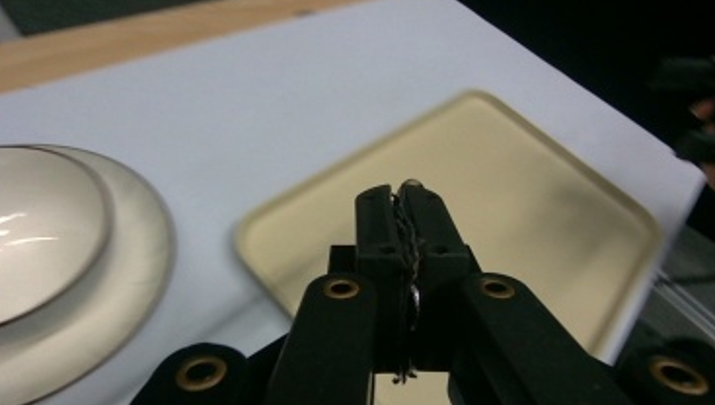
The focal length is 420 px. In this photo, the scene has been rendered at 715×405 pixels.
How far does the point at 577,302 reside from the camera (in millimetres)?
373

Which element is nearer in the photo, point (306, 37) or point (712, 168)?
point (712, 168)

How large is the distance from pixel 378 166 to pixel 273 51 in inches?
7.71

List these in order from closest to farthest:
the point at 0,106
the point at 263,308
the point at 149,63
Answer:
1. the point at 263,308
2. the point at 0,106
3. the point at 149,63

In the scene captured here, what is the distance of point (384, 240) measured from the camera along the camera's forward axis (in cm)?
8.8

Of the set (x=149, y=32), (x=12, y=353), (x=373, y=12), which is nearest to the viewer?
(x=12, y=353)

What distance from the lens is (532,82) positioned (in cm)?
60.0

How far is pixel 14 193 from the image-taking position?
0.823ft

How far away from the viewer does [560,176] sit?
48.0cm

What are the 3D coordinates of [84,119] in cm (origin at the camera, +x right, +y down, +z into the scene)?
(-23.1, -7.0, 35.5)

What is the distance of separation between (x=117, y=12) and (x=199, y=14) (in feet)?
3.804

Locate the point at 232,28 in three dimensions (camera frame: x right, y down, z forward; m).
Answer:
(-0.154, -0.216, 0.524)

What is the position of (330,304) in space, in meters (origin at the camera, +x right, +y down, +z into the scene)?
(-0.005, 0.017, 0.069)

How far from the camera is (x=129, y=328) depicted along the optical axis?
0.805 feet

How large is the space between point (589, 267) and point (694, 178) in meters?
0.283

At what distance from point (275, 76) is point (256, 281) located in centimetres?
24.6

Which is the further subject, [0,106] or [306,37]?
[306,37]

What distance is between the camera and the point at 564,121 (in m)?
0.557

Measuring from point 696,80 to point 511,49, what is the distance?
1.066 feet

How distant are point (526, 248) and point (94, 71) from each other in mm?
439

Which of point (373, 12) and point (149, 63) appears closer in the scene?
point (149, 63)

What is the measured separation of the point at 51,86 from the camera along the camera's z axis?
1.209 ft

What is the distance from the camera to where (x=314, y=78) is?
474mm
